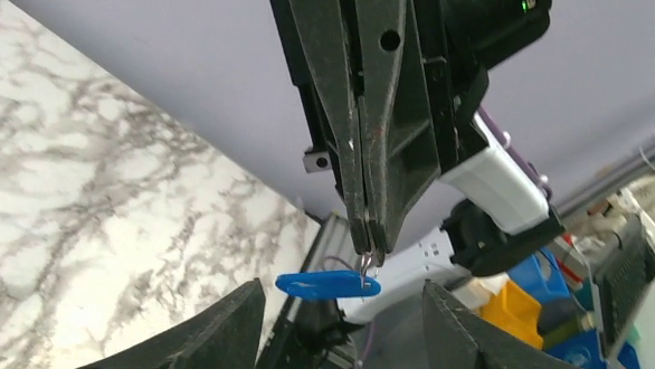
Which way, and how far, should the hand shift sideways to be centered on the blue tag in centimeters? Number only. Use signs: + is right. -0.3
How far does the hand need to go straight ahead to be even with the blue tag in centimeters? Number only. 1.6
